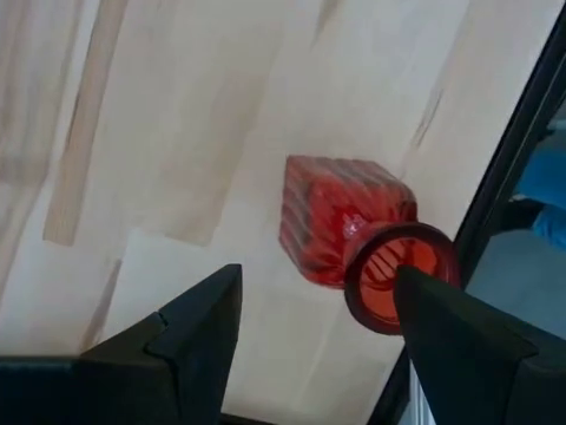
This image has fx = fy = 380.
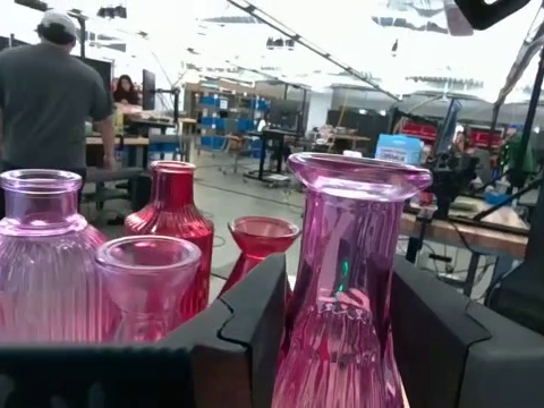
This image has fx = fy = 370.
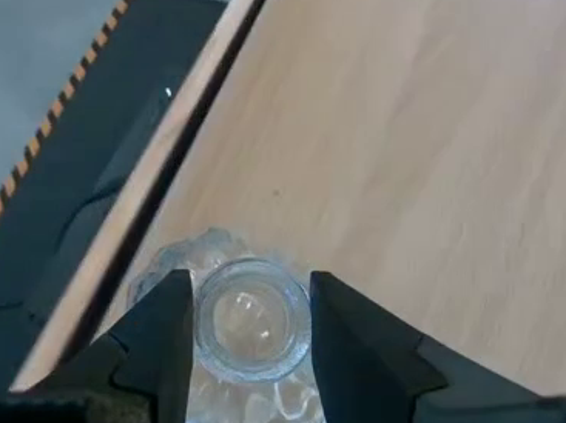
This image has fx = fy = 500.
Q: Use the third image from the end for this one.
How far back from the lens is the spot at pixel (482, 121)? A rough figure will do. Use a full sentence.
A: The z-distance from the camera to the spot at pixel (482, 121) is 22 centimeters.
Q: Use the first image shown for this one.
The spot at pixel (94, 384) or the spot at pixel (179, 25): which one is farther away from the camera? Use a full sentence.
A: From the camera's viewpoint, the farther of the spot at pixel (94, 384) and the spot at pixel (179, 25) is the spot at pixel (179, 25).
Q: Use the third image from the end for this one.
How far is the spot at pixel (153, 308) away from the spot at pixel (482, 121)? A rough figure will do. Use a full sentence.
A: Going straight from the spot at pixel (153, 308) to the spot at pixel (482, 121) covers 22 centimeters.
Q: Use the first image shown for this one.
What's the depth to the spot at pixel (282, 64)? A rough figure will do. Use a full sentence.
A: The photo places the spot at pixel (282, 64) at a depth of 20 centimeters.
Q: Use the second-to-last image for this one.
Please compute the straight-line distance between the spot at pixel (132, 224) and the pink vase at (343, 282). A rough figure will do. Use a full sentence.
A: The real-world distance between the spot at pixel (132, 224) and the pink vase at (343, 282) is approximately 19 centimeters.
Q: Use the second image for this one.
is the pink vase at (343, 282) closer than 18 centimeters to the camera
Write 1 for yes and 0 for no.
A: 1
